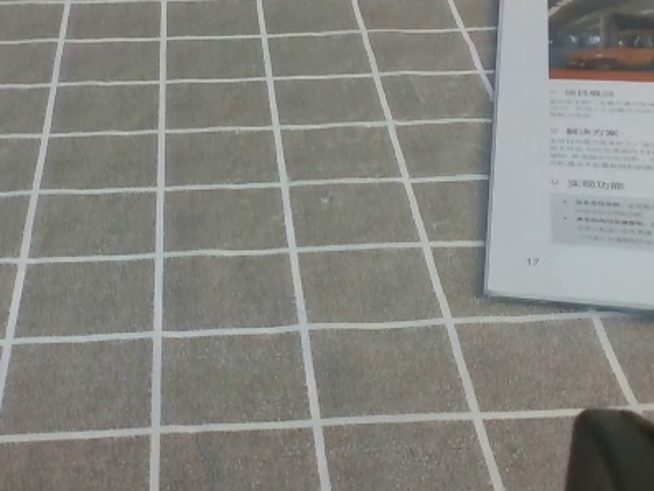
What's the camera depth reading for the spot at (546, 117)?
45.3 cm
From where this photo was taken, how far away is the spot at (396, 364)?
33.5 cm
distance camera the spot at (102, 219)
38.2 cm
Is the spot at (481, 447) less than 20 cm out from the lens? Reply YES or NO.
NO
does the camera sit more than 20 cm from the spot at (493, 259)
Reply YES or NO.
YES
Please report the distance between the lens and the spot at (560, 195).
41.0 cm
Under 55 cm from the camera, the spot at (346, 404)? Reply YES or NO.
YES
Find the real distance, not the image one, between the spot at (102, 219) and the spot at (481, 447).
16.8 cm
